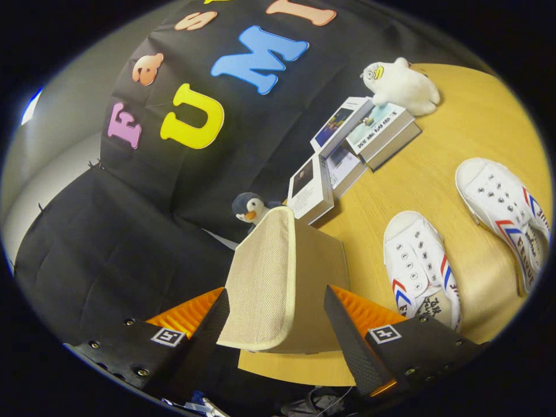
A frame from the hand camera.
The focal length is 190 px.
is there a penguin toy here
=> yes
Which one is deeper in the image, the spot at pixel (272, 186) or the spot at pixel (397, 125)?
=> the spot at pixel (272, 186)
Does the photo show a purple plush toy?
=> no
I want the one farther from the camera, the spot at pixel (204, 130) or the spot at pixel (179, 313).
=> the spot at pixel (204, 130)
